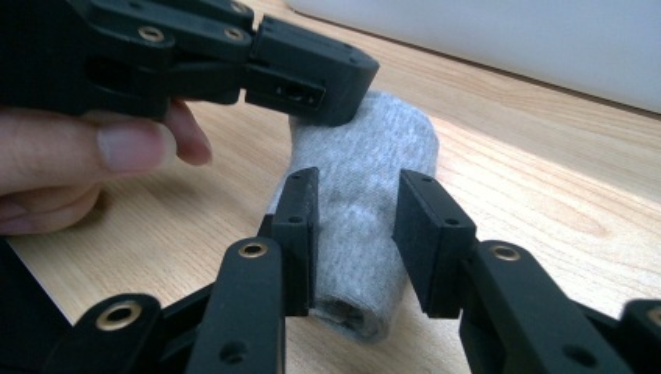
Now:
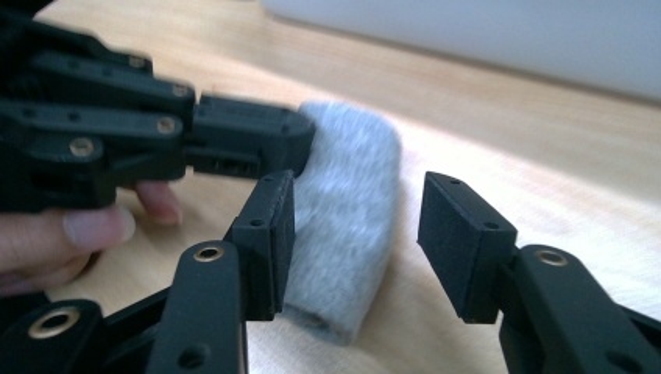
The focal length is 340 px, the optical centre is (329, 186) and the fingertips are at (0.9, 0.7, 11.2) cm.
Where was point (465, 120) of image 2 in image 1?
[497, 123]
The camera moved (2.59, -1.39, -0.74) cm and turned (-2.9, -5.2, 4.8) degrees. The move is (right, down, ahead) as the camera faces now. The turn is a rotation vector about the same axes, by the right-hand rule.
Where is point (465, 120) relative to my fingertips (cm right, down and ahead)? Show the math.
In image 1: (497, 123)
Lens distortion: small
Without the rotation = (497, 123) rotated by (2.9, 5.2, -4.8) degrees = (533, 85)
Parallax in x = 533 - 465 = 68 px
Pixels from centre = 533 - 329 = 204 px
Depth = (focal length × move right - pixels from centre × move ahead) / parallax = (340 × 2.59 - 204 × (-0.74)) / 68 = (880.6 - (-150.96)) / 68 = 1031.56 / 68 = 15.2 cm
Right of the camera = (x - centre x) × depth / focal length = (465 - 329) × 15.2 / 340 = 6.1 cm
Down from the camera = (y - centre y) × depth / focal length = (120 - 186) × 15.2 / 340 = -3.0 cm
Offset = (right, down, depth) - fingertips = (6.1, -3.0, 15.2) - (0.9, 0.7, 11.2) = (5.2, -3.7, 4.0) cm
Between the fingers? no
